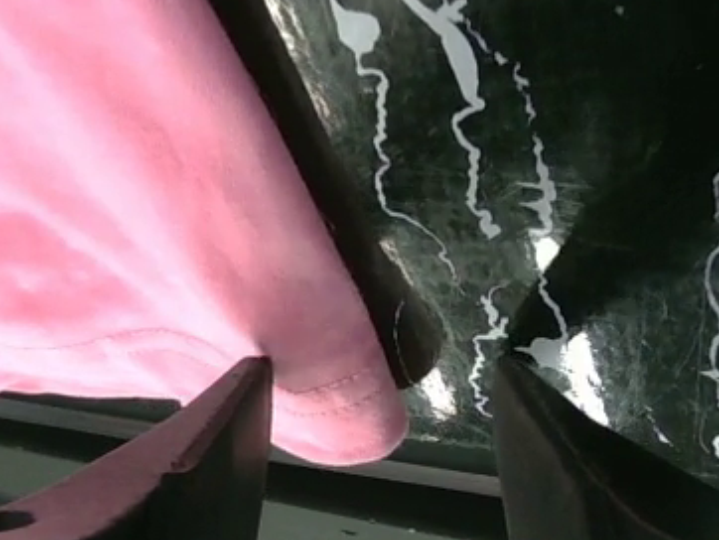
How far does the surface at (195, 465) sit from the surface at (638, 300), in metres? About 0.076 metres.
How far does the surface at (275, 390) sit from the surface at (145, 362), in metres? About 0.037 metres.
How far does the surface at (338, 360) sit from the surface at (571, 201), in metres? About 0.057 metres.
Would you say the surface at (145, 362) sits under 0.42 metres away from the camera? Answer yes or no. Yes.
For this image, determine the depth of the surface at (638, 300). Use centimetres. About 12.6 centimetres.
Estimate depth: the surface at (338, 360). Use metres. About 0.152 metres.
